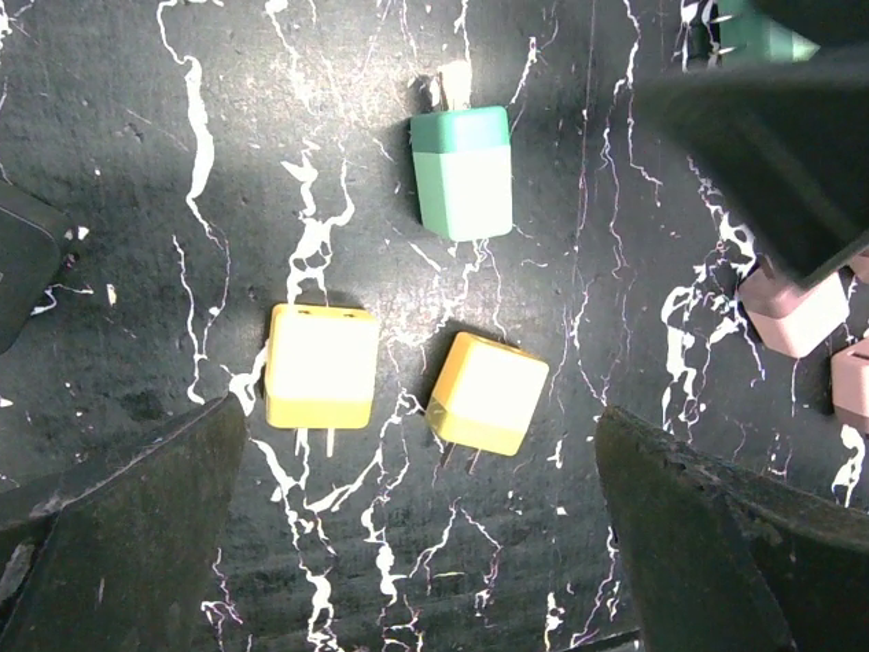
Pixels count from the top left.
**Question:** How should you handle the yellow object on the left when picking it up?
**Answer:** Grip its body, not the prongs

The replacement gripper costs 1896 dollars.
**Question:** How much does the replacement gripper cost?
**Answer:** 1896 dollars

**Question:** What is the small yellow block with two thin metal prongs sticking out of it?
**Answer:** A plug-in power adapter

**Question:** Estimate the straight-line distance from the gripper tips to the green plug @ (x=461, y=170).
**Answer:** Roughly 96 mm.

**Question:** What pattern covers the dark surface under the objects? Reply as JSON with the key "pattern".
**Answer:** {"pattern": "white marble-like veins"}

